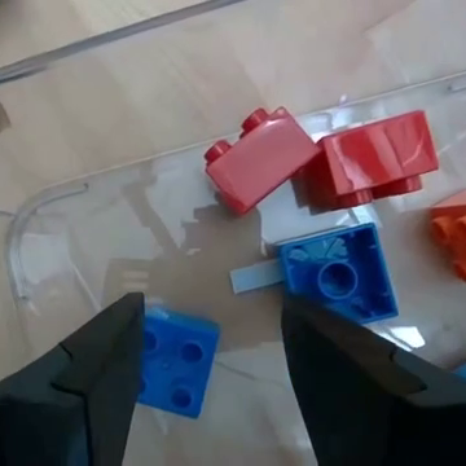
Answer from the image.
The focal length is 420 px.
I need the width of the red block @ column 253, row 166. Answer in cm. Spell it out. Two centimetres
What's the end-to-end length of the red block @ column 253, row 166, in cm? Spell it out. Three centimetres
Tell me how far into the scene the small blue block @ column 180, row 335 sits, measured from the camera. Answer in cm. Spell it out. Fifteen centimetres
